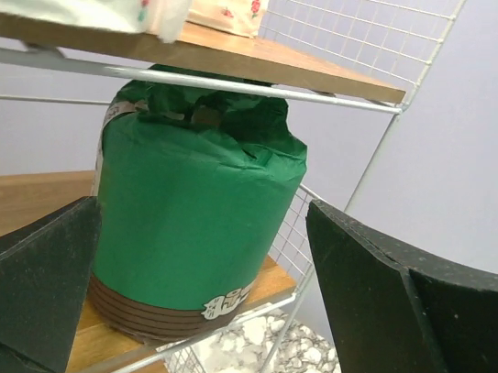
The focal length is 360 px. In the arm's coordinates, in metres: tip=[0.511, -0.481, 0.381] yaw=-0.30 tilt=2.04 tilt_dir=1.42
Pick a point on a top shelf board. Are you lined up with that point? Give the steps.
Top shelf board: pixel (208, 49)
Going straight down, the gripper lands at: (198, 209)
Gap right in the image ≈ -0.014 m, after correcting for the viewing angle (in raw pixels, the point is right of the landing spot)
Gap up in the image ≈ -0.010 m, after correcting for the viewing angle (in raw pixels, the point is above the landing spot)
Image right, in the arm's axes = (cos(yaw), sin(yaw)) = (cos(-0.30), sin(-0.30)) = (0.955, -0.296)
Image up, in the arm's axes = (-sin(yaw), cos(yaw)) = (0.296, 0.955)
Move = gap right × image right + gap up × image up = -0.014 × (0.955, -0.296) + (-0.010) × (0.296, 0.955) = (-0.016, -0.005) m
Goal = tip + move = (0.511, -0.481) + (-0.016, -0.005) = (0.495, -0.486) m
Length of the move = √((-0.016)² + (-0.005)²) = 0.017 m
Lined up (within 0.02 m)? 0.017 < 0.02, so yes
